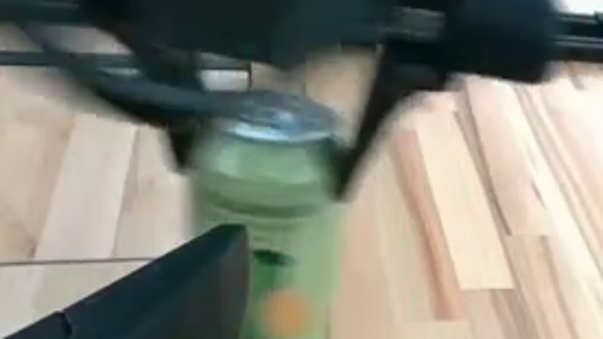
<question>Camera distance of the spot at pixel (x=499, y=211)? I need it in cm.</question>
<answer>54.9 cm</answer>
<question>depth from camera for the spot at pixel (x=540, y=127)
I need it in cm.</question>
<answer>63.8 cm</answer>
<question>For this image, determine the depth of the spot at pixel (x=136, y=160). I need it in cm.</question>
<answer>55.5 cm</answer>
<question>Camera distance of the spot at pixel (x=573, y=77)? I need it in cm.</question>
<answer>71.1 cm</answer>
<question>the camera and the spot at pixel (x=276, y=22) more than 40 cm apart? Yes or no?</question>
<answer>No</answer>
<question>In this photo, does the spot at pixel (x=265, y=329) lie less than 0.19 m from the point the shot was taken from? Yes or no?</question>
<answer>No</answer>
